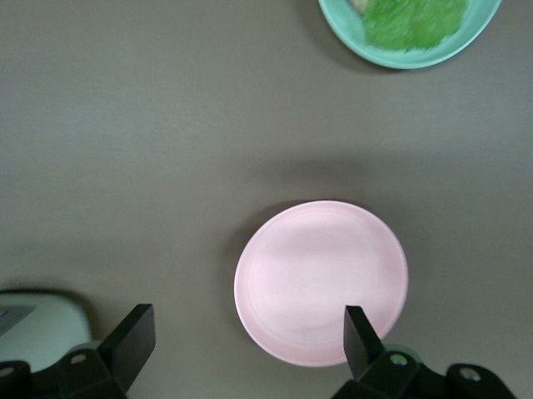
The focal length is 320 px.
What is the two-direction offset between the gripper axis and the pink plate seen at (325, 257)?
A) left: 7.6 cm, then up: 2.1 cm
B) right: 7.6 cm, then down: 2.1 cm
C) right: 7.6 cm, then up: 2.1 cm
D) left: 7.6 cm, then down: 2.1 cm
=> B)
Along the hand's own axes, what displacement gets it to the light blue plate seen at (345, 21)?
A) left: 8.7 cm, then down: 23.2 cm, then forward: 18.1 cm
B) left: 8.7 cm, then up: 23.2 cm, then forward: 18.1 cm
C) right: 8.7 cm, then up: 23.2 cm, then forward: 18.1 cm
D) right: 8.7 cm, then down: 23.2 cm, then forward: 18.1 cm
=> C)
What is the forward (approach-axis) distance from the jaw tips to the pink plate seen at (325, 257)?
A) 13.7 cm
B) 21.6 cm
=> B)
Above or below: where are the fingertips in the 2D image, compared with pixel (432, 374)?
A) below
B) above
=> B)
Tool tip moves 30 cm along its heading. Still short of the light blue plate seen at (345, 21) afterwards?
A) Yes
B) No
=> B)
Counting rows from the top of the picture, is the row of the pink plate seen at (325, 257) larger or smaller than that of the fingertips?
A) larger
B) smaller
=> B)
